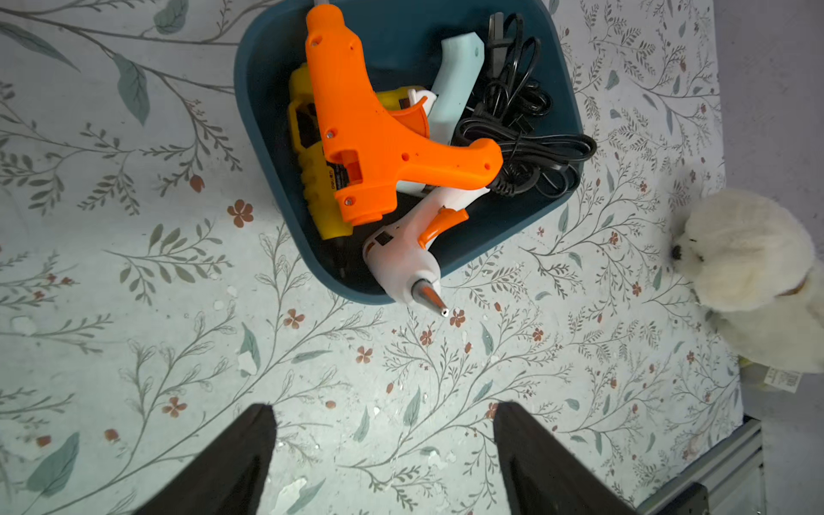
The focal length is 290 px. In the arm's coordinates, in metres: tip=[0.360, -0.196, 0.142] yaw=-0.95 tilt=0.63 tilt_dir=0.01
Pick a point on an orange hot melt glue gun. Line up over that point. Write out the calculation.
Orange hot melt glue gun: pixel (370, 134)
Where the gripper would land: (324, 332)
Error right in the picture ~ 0.009 m
Error up in the picture ~ 0.110 m
Picture right, in the arm's axes = (cos(yaw), sin(yaw)) = (cos(-0.95), sin(-0.95)) = (0.582, -0.813)
Picture up, in the arm's axes = (-sin(yaw), cos(yaw)) = (0.813, 0.582)
Move = error right * picture right + error up * picture up = 0.009 * (0.582, -0.813) + 0.110 * (0.813, 0.582) = (0.095, 0.057) m
Target = tip + move = (0.360, -0.196) + (0.095, 0.057) = (0.455, -0.139) m
Distance to move = sqrt(0.095**2 + 0.057**2) = 0.111 m
Lined up before the move (within 0.02 m)? 0.111 >= 0.02, so no
